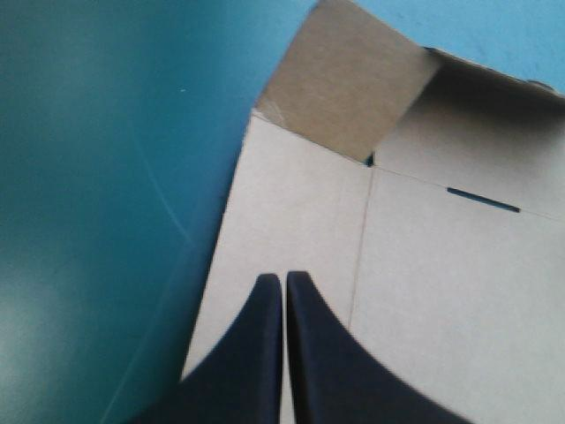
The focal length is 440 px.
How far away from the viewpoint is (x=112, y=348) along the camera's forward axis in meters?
0.250

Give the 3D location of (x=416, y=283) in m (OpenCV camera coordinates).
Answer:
(0.095, 0.065, 0.304)

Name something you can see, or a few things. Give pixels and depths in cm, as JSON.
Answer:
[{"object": "edge panel", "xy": [291, 202], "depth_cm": 30.1}]

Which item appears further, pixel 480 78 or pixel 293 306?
pixel 480 78

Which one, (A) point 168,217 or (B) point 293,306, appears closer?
(B) point 293,306

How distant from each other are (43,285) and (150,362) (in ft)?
0.247

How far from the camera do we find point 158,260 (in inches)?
10.62

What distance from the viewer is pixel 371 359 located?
0.076 m

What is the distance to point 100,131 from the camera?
0.943ft

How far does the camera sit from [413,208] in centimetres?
32.1

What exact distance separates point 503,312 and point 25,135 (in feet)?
1.122

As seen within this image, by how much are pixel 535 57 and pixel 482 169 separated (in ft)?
0.432

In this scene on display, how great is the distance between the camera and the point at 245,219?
0.950 ft

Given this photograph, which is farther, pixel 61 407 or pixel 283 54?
pixel 283 54

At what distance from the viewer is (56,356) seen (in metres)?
0.243

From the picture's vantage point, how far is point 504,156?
35.3cm

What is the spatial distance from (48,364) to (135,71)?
19.1 centimetres

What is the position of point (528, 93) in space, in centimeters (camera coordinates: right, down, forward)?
(19.0, -7.4, 33.7)
